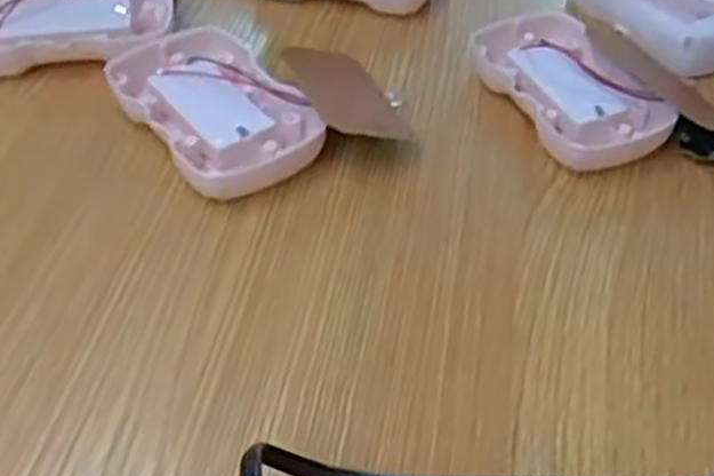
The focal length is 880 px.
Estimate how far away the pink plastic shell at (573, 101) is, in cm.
36.9
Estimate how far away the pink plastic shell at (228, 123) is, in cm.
34.2
